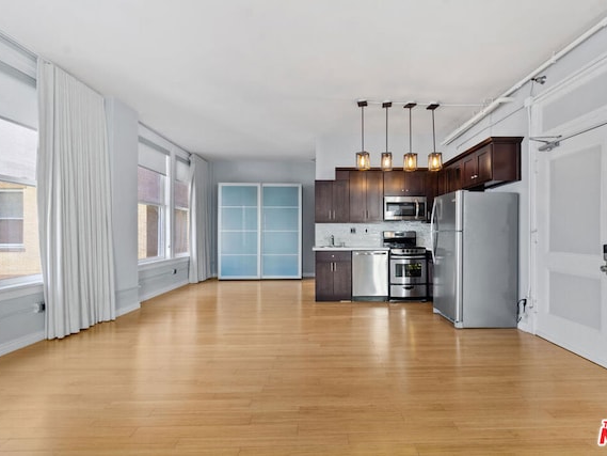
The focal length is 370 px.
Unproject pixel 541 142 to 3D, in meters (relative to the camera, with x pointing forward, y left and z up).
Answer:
(3.89, -2.55, 0.91)

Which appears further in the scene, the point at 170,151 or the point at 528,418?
the point at 170,151

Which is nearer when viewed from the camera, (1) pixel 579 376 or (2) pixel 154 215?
(1) pixel 579 376

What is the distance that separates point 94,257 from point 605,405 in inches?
198

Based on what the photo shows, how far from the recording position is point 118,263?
200 inches

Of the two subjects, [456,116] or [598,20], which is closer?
[598,20]

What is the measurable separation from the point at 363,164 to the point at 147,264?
4.06m

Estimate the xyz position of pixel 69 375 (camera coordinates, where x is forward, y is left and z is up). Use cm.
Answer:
(292, 185, -116)

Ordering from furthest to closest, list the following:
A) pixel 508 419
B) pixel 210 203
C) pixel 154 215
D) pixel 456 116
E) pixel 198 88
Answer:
pixel 210 203 → pixel 154 215 → pixel 456 116 → pixel 198 88 → pixel 508 419

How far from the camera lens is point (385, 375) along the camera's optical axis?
2.87 m

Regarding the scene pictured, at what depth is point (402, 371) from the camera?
2960mm

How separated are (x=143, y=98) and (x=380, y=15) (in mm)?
3356

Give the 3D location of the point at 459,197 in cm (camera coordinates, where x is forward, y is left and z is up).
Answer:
(435, -186, 37)

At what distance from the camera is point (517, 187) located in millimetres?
4360

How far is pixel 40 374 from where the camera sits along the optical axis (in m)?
2.94

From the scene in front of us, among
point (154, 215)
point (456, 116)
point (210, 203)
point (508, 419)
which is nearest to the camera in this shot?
point (508, 419)

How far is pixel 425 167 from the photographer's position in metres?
6.60

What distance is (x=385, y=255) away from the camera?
236 inches

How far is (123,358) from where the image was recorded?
10.9 ft

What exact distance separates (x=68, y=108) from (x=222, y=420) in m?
3.79

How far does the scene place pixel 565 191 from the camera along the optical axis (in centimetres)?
354

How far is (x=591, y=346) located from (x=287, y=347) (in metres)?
2.72

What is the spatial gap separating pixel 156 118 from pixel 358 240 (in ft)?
13.2
